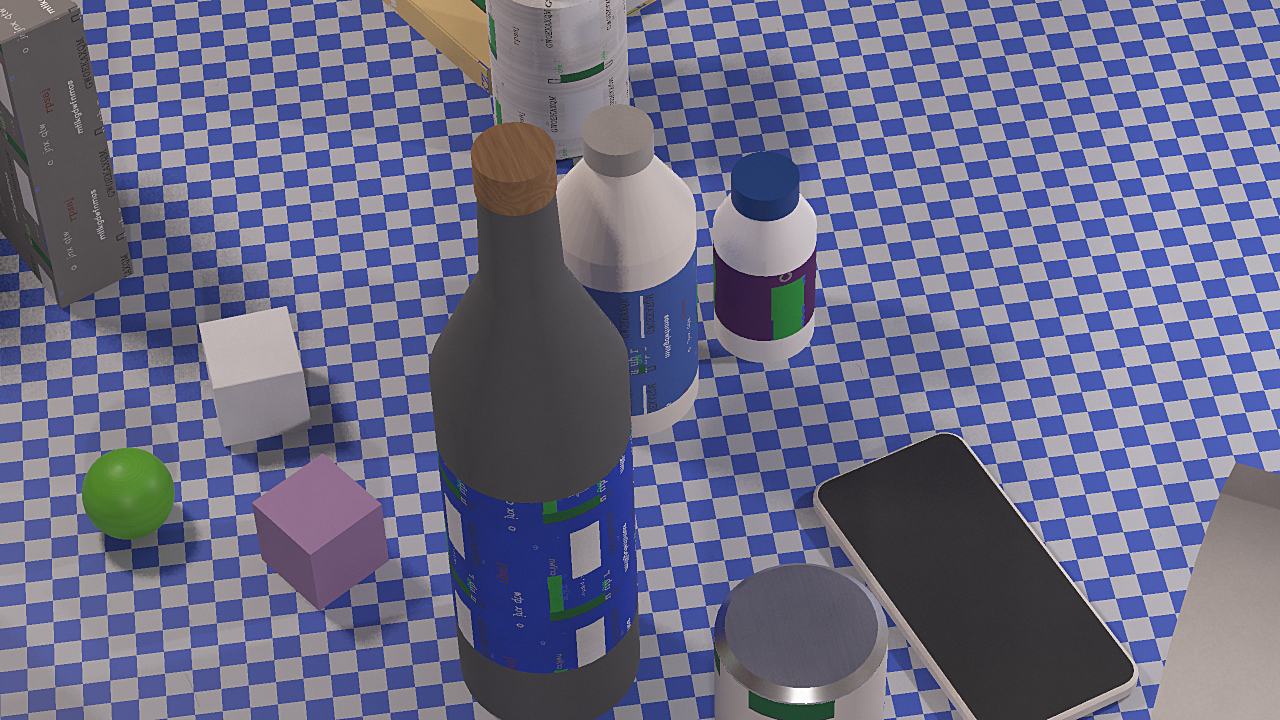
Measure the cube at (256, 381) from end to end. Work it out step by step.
Physical size ≈ 5.5 cm
Endpoints: (243, 315), (268, 436)
Apparent size = sqrt((268 - 243)^2 + (436 - 315)^2) = 124 px
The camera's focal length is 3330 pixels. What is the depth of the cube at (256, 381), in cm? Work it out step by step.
Depth = focal length * physical size / apparent size = 3330 * 5.5 / 124 = 147.7 cm
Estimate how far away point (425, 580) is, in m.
1.431
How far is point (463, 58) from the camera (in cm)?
163.0
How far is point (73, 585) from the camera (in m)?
1.434
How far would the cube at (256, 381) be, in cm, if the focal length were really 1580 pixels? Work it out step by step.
Depth = focal length * physical size / apparent size = 1580 * 5.5 / 124 = 70.1 cm
